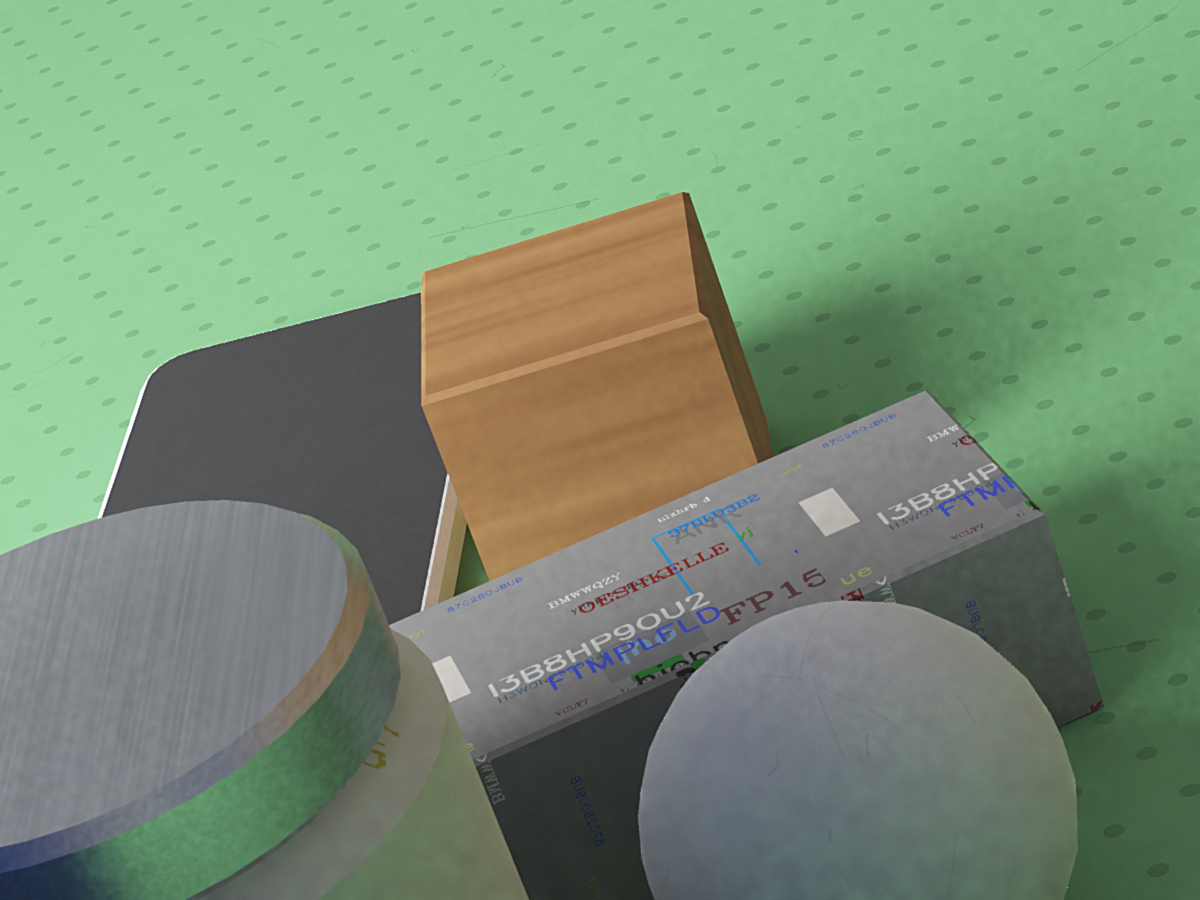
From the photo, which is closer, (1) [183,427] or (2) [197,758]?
(2) [197,758]

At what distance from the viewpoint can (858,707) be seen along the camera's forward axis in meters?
0.489

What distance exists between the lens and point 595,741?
0.546 meters

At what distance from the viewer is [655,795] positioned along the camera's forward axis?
50.3cm

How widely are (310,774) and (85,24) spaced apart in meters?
0.530

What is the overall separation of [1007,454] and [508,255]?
88 millimetres

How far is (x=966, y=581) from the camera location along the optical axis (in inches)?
21.75

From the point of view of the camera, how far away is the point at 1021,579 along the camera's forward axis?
0.555m

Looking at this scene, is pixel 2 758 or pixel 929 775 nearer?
pixel 2 758

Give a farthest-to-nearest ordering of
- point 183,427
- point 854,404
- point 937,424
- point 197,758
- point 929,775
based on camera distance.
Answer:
point 183,427 → point 854,404 → point 937,424 → point 929,775 → point 197,758

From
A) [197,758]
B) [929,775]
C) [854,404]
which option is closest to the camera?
[197,758]

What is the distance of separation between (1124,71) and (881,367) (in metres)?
0.103

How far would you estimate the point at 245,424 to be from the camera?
0.715m

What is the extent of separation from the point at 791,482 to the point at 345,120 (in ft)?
0.942

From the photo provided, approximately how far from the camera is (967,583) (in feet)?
1.813

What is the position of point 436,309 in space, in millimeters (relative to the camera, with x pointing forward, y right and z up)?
(640, -26, 23)

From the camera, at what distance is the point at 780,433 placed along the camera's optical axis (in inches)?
26.28

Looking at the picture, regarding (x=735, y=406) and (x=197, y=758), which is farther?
(x=735, y=406)

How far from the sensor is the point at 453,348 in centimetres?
62.6

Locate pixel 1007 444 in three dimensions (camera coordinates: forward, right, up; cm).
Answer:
(64.1, 6.6, 0.1)

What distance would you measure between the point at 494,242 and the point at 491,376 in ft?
0.517

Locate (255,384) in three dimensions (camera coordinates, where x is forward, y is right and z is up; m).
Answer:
(0.728, -0.063, 0.012)

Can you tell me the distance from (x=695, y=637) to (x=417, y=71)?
32.7 cm
